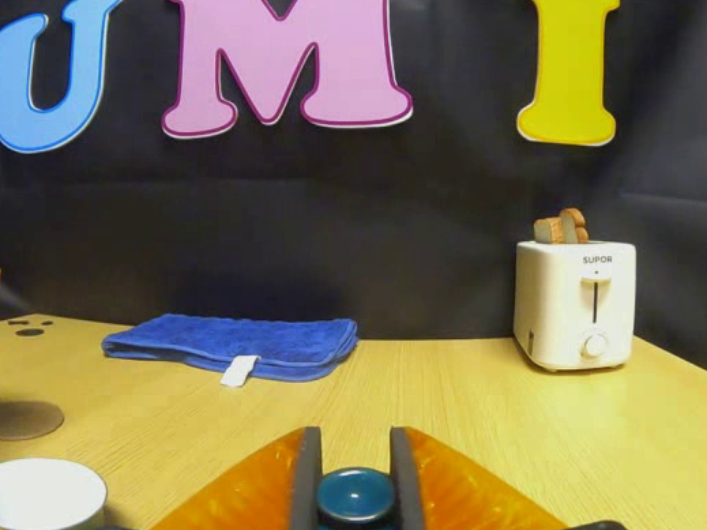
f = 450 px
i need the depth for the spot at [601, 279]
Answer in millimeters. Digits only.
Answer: 417
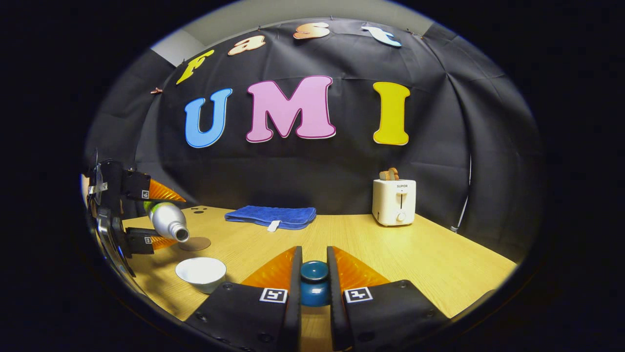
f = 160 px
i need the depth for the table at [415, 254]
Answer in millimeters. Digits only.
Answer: 248
